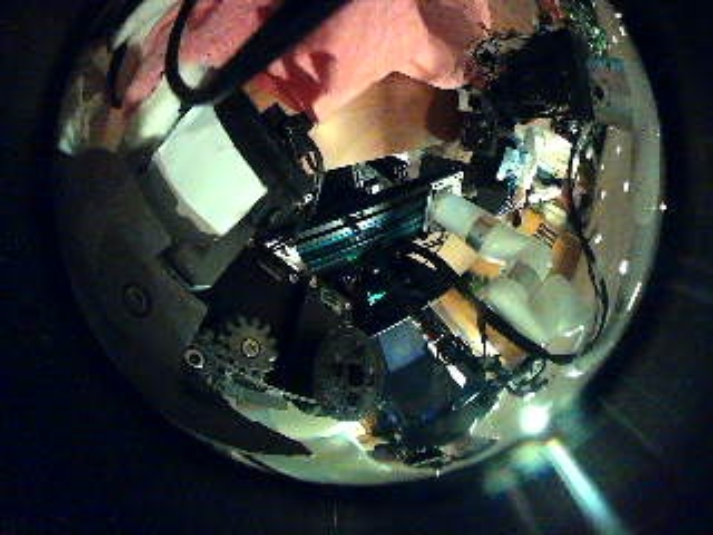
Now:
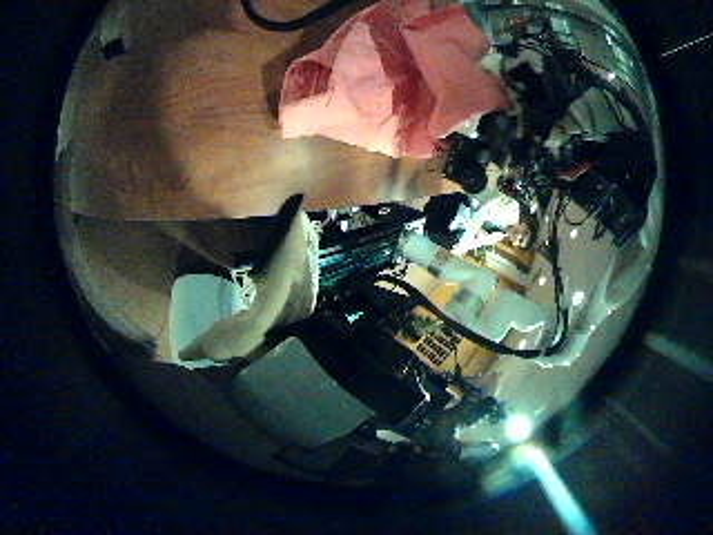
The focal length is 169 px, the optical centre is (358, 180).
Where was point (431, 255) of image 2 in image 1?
[470, 221]
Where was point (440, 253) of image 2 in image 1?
[480, 217]
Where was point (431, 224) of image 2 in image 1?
[477, 178]
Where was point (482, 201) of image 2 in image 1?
[536, 146]
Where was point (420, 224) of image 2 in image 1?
[455, 180]
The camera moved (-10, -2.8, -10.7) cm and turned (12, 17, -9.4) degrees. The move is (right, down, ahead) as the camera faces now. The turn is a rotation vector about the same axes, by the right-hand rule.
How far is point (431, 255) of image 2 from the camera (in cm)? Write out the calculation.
Match in image 1: (470, 221)
Lens distortion: too large to triangulate
Estimated depth ≈ 47.0 cm
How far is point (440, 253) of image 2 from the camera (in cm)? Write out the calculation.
Match in image 1: (480, 217)
Lens distortion: too large to triangulate
Estimated depth ≈ 46.4 cm
